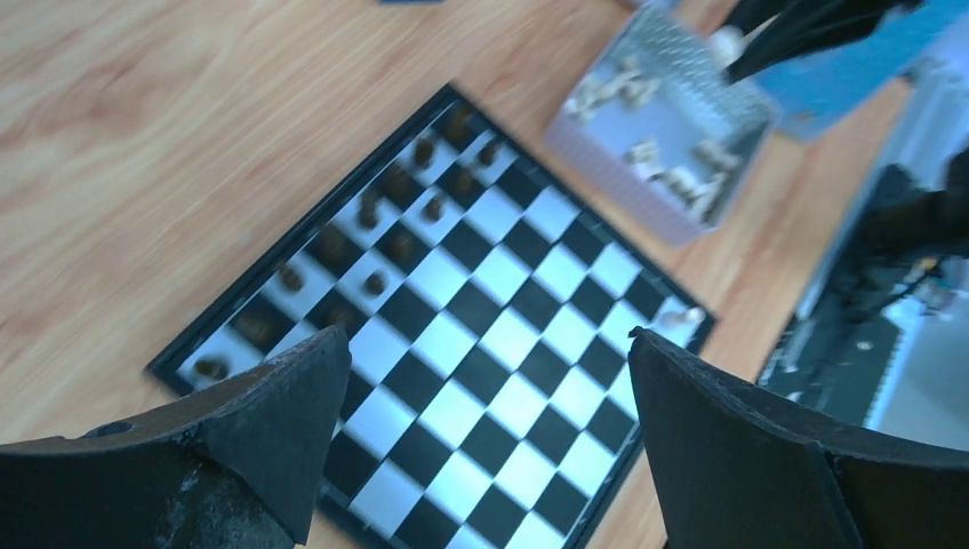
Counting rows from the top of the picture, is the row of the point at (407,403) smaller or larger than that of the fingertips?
The row number is larger for the point at (407,403).
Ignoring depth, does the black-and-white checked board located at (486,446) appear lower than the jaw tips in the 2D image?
Yes.
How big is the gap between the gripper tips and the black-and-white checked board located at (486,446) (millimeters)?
Close to 236 mm.
